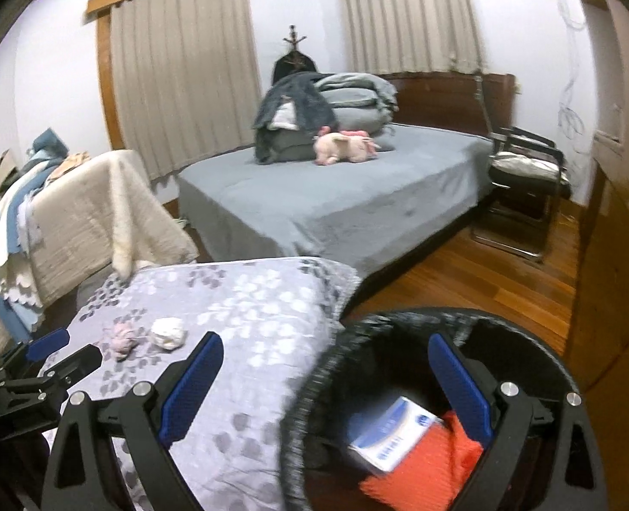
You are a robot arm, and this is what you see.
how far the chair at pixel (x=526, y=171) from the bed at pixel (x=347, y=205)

96.4 cm.

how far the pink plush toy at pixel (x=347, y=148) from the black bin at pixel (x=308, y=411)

116.4 cm.

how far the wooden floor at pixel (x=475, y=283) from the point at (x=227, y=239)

115.5 cm.

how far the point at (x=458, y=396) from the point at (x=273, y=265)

41.7 cm.

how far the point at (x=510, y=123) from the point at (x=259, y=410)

230.8 cm.

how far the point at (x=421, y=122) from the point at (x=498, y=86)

86.2 cm.

